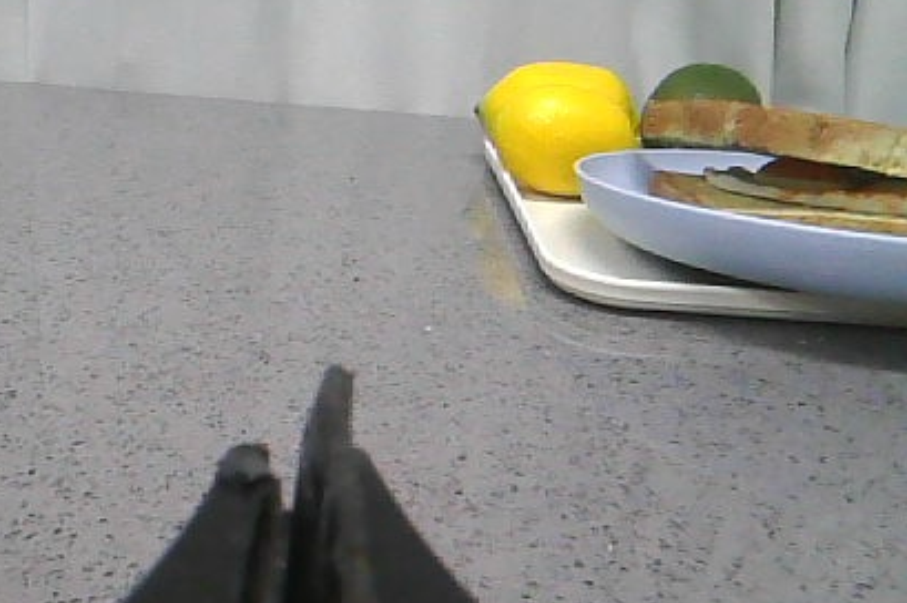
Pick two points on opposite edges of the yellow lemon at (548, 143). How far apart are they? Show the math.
Real size ≈ 6.3 cm
Opposite edges: (512, 175), (604, 95)
Size in the image = √((604 − 512)² + (175 − 95)²) = 122 px
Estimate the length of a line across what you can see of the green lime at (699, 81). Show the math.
Real size ≈ 5.2 cm
Opposite edges: (662, 81), (753, 83)
Size in the image = √((753 − 662)² + (83 − 81)²) = 91 px
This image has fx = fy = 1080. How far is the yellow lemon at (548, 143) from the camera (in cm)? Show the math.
Distance from the camera = focal length × real size ÷ size in the image = 1080 × 6.3 ÷ 122 = 55.8 cm
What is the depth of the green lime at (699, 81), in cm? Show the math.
Distance from the camera = focal length × real size ÷ size in the image = 1080 × 5.2 ÷ 91 = 61.7 cm
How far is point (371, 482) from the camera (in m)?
0.104
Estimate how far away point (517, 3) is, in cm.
75.6
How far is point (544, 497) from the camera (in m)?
0.306
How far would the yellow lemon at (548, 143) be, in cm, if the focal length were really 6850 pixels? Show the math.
Distance from the camera = focal length × real size ÷ size in the image = 6850 × 6.3 ÷ 122 = 353.7 cm
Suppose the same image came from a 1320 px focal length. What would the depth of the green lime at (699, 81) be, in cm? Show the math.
Distance from the camera = focal length × real size ÷ size in the image = 1320 × 5.2 ÷ 91 = 75.4 cm
